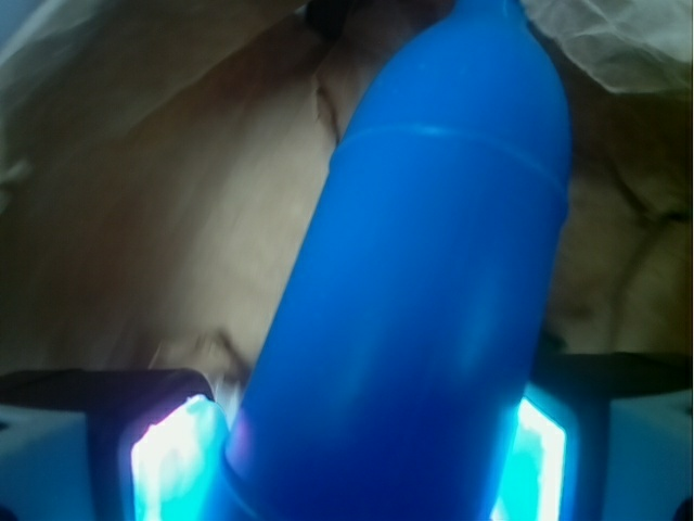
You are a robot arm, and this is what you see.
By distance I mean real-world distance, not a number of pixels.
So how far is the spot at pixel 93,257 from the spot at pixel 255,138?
8.4 centimeters
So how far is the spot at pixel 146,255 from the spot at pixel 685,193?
20.8 centimeters
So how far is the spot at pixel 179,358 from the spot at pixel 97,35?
13.2 centimeters
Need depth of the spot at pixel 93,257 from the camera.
14.3 centimeters
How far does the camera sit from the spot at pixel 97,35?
7.7 centimeters
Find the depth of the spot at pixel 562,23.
5.5 centimeters
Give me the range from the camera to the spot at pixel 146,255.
15.7 centimeters
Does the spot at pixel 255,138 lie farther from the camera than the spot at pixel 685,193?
yes
